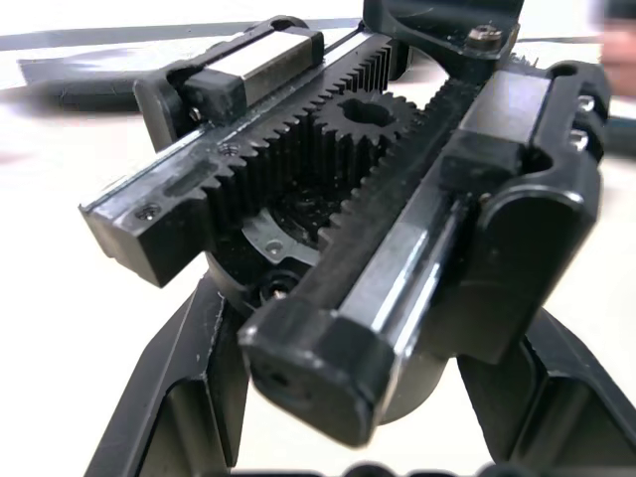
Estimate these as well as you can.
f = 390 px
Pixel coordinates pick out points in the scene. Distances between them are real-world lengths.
Input: distance the point at (307, 248) and the point at (269, 90)
Roughly is fine.
Output: Best guess: 3 centimeters.
Input: Please compute the straight-line distance between the point at (483, 54) and the point at (18, 106). Roughly is fine.
Output: About 45 centimeters, straight-line.
Input: Which is at a greater distance from the camera, the point at (263, 214) or the point at (18, 106)?
Output: It would be the point at (18, 106).
Input: is the camera less than 4.4 centimeters away from the point at (284, 224)
Write 1 for yes and 0 for no.
Output: 0
Input: the depth at the point at (242, 268)? Roughly is fine.
Output: Estimated at 6 centimeters.
